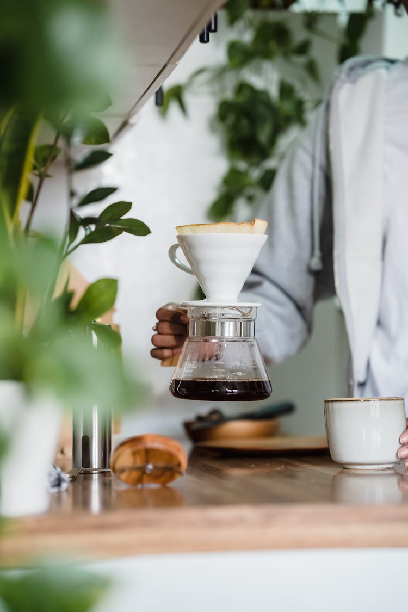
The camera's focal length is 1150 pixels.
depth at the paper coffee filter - 1.38 meters.
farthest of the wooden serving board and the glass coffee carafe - The wooden serving board.
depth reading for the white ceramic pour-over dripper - 1.39 meters.
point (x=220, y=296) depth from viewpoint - 1.42 meters.
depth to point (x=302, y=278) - 2.24 meters.
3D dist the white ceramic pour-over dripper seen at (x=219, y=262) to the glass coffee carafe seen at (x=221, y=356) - 0.16 meters.
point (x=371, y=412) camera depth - 1.44 meters.
